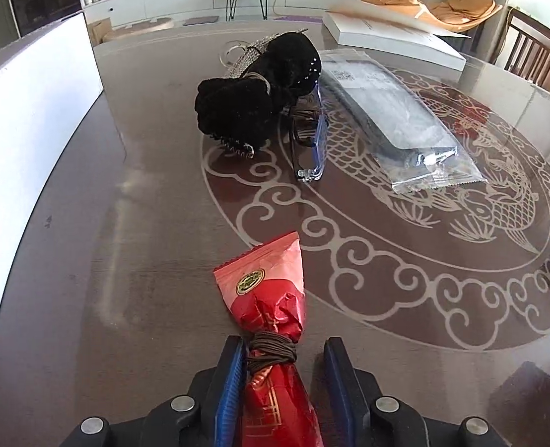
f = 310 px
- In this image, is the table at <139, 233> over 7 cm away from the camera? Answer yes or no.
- yes
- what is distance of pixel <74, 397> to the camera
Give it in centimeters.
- 10.2 cm
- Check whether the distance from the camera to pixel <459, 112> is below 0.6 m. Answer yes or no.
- yes
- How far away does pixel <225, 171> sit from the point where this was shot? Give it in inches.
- 7.5 in
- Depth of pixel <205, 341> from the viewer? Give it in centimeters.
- 12.4 cm
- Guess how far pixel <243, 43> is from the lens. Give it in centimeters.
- 34.9 cm
